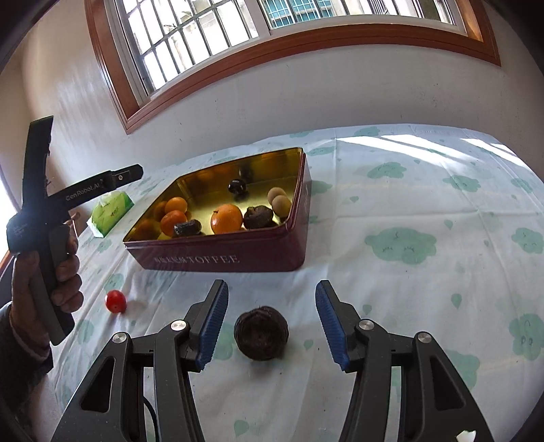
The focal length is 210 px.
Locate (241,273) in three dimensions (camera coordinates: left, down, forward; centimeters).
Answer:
(2.8, 4.1, 20.2)

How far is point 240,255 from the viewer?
0.608 ft

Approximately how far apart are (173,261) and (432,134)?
0.528 meters

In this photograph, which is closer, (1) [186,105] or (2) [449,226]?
(2) [449,226]

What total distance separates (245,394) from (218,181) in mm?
317

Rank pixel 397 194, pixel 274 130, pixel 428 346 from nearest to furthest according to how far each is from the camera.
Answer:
pixel 428 346
pixel 397 194
pixel 274 130

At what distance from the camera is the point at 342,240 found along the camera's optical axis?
19.3 centimetres

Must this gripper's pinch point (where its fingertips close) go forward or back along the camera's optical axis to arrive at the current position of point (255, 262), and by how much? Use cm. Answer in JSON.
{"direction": "forward", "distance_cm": 5.7}

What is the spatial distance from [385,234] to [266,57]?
0.579m

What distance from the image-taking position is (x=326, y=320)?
3.68 inches

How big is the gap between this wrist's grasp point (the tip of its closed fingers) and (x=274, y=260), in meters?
0.052

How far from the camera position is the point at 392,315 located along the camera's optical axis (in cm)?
12.4

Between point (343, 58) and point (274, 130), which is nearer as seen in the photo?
point (343, 58)

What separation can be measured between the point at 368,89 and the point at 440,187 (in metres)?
0.407

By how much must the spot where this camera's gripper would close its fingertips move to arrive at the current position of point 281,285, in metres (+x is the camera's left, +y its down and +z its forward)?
(-0.008, 0.010, 0.049)

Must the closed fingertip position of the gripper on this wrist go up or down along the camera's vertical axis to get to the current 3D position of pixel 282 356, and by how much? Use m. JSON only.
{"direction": "down", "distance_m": 0.052}

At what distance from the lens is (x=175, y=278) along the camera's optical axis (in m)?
0.224

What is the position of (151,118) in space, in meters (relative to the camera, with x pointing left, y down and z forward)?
(0.514, -0.489, 0.699)

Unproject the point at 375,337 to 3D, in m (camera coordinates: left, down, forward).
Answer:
(-0.040, 0.041, 0.066)

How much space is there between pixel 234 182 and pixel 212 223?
108 mm

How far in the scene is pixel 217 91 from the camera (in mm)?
566

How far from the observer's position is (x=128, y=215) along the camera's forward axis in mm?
453

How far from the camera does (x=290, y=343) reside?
13.5 centimetres

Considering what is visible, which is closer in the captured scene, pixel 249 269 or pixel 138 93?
pixel 249 269

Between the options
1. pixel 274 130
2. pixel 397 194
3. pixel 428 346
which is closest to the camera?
pixel 428 346

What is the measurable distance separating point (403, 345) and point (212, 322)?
8.4cm

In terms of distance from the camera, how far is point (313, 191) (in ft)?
0.893
